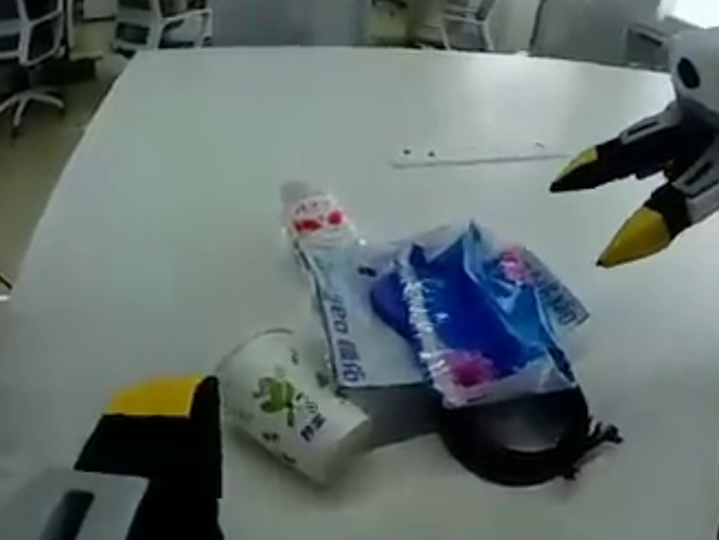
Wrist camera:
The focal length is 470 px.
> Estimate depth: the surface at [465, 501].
262 millimeters
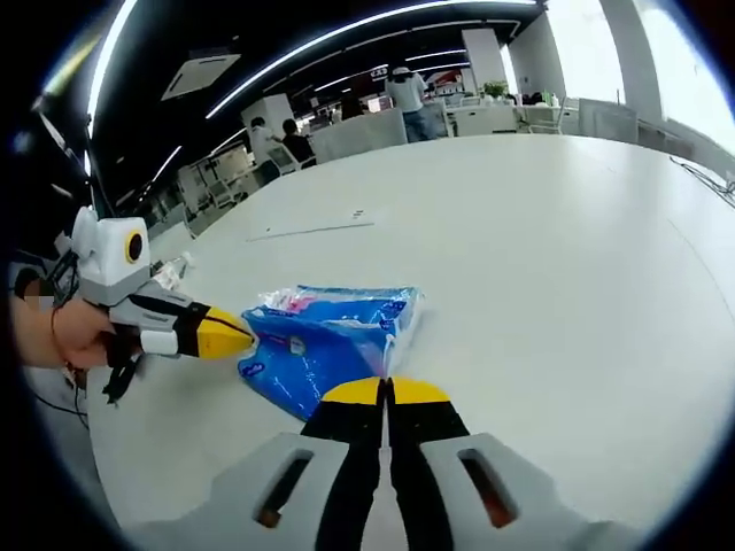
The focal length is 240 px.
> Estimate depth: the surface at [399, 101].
2082 millimeters
